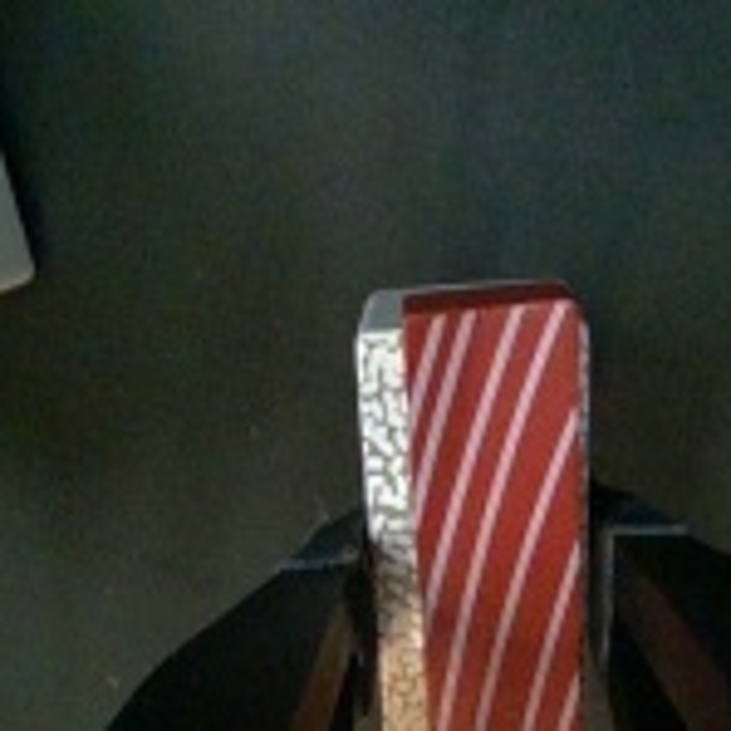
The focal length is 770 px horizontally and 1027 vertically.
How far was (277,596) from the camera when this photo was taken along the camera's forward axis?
0.105 metres

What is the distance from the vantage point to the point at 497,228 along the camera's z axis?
163 mm

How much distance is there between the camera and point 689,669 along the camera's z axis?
8.5 cm

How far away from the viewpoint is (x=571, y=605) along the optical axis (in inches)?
4.66

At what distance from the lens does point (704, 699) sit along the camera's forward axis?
0.265 ft

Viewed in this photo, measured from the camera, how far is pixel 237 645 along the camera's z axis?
3.69 inches

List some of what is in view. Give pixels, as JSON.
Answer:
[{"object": "salmon sushi", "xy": [488, 571]}]

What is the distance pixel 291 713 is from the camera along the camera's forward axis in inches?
3.15

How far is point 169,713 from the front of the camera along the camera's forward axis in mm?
82
